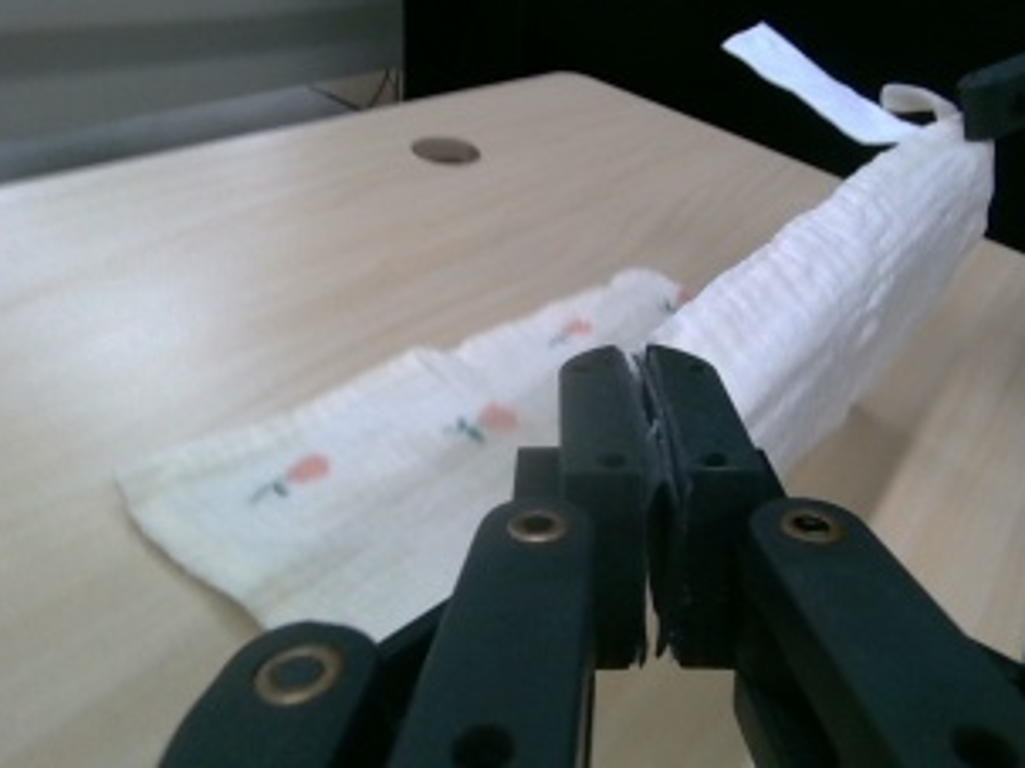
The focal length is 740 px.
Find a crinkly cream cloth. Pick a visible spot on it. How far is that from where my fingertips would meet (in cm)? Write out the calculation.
Where the fingertips would meet: pixel (624, 411), depth: about 11.4 cm
Crinkly cream cloth: pixel (275, 502), depth: about 25.9 cm
Ahead = object depth - fingertip depth = 25.9 - 11.4 = 14.5 cm
Right of the fingertips: about -11.1 cm
Down from the fingertips: about 4.2 cm
Straight-line distance = sqrt(ahead^2 + right^2 + down^2) = sqrt(14.5^2 + (-11.1)^2 + 4.2^2) = 18.7 cm
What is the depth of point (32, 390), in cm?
28.2
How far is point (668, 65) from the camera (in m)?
1.059
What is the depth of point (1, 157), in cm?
158.8
